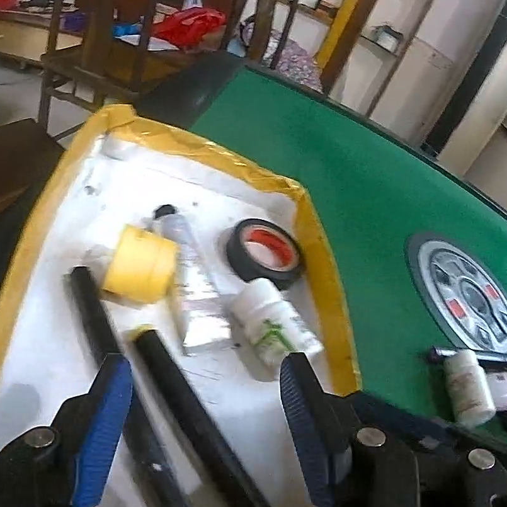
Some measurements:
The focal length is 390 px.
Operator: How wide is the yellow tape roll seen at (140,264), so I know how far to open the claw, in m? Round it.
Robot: Around 0.04 m.
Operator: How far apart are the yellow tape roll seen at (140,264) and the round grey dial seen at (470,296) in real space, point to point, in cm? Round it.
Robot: Around 38 cm.
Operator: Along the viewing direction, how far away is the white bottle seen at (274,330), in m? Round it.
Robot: Around 0.21 m.
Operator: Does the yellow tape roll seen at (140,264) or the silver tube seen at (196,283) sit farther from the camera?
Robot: The silver tube.
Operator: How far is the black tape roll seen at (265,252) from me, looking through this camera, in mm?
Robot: Around 275 mm.
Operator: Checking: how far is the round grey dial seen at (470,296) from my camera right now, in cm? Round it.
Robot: Around 37 cm.
